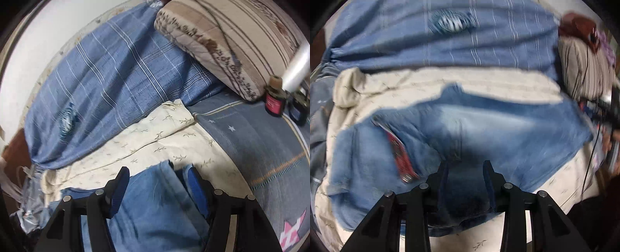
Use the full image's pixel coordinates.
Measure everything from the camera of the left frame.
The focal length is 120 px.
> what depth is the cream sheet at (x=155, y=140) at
10.7 in
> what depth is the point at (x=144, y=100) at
13.9 in
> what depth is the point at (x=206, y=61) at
8.0 in
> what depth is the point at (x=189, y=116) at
10.1 in
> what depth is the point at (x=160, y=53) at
12.4 in
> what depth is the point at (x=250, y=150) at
6.4 in
